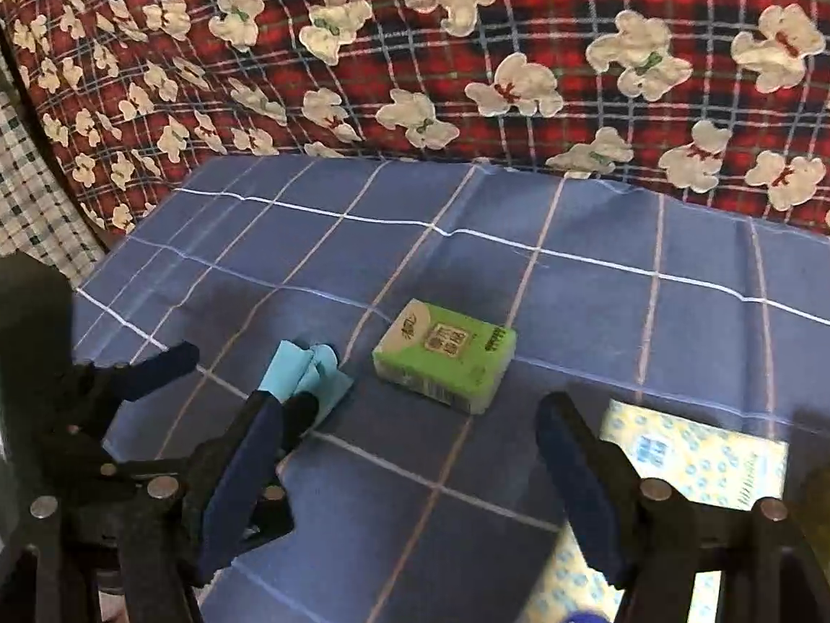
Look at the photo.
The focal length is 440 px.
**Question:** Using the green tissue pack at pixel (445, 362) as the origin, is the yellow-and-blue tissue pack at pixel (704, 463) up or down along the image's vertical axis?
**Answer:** down

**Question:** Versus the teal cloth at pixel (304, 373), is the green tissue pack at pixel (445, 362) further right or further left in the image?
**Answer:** right

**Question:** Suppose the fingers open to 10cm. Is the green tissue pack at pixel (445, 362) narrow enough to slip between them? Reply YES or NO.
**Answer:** YES

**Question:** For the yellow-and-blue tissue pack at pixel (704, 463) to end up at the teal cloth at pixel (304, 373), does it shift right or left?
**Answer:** left

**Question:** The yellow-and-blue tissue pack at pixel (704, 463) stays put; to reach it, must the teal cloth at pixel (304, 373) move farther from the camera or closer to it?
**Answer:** closer

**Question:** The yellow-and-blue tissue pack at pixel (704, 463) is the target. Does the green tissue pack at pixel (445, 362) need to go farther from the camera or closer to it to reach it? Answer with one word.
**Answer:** closer

